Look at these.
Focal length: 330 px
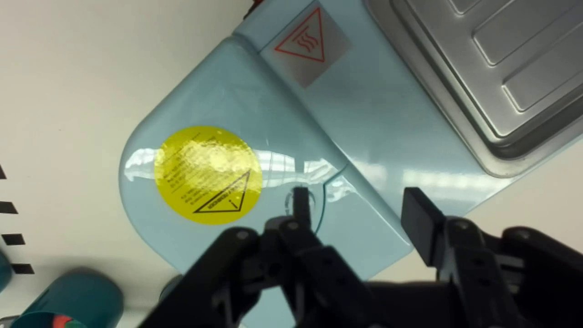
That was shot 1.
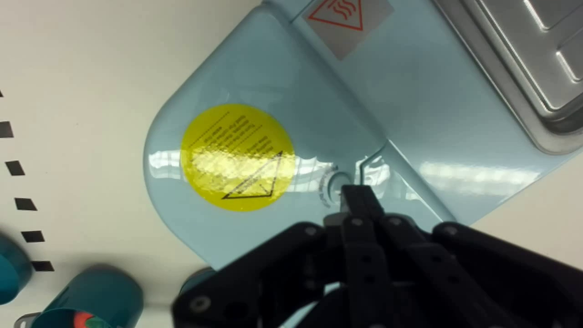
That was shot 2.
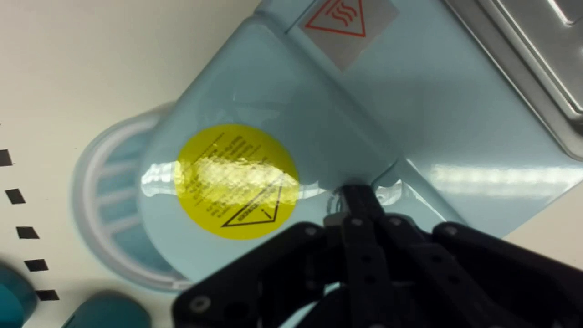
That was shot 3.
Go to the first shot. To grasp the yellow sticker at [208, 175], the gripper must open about 6.5 cm.
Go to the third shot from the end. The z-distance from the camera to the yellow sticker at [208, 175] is 20.0 cm.
